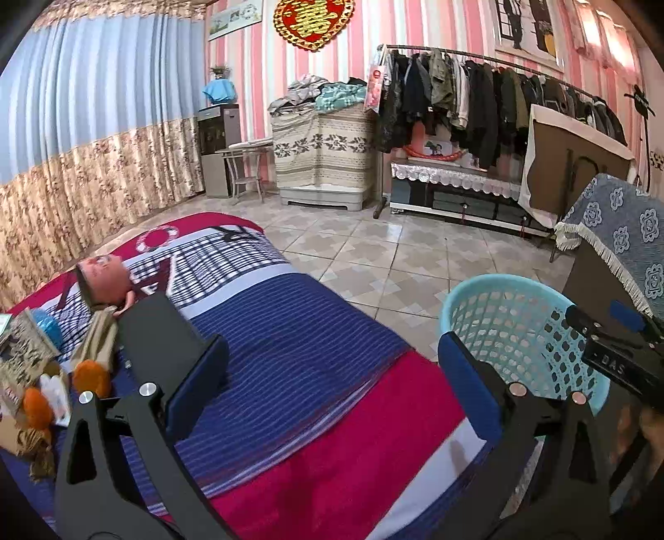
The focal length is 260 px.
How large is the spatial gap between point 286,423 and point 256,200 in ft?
7.898

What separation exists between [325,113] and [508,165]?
1564mm

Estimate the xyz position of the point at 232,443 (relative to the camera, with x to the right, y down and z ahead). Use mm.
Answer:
(-70, 126, 138)

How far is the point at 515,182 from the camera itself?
1.572 metres

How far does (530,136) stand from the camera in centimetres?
109.8

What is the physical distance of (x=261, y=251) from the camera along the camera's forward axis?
0.359m

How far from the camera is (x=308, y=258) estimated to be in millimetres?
1374

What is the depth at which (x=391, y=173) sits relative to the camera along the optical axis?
197.4 centimetres

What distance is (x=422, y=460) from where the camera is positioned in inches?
5.01

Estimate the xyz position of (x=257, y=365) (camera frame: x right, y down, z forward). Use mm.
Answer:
(-64, 87, 202)

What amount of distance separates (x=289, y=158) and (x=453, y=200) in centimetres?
132.4

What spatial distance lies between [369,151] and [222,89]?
1.750 m

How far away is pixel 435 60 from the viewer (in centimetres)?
116.2

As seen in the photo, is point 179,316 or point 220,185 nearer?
point 179,316

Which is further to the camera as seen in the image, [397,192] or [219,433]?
[397,192]

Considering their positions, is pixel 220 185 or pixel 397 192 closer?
pixel 397 192

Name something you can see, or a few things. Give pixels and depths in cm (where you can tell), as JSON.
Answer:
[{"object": "striped bedspread", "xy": [298, 373], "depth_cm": 19.6}, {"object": "tan wrapper", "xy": [97, 340]}, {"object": "patterned packet", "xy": [23, 354]}, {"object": "blue ball", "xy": [46, 326]}]

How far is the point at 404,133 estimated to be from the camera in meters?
1.665
